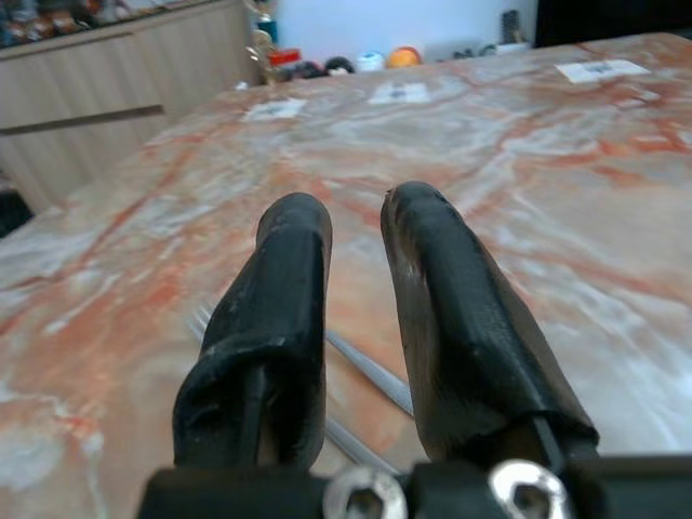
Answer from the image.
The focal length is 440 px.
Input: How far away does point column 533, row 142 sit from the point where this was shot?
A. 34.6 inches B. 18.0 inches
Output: B.
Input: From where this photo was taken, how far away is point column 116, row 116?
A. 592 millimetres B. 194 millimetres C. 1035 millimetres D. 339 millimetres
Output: C.
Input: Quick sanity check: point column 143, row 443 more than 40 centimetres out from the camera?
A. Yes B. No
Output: B.
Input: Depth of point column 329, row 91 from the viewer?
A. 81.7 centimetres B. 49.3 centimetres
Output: A.
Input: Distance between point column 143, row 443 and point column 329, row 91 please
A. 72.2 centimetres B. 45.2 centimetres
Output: A.
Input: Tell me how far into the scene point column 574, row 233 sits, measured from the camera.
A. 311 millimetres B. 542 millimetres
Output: A.
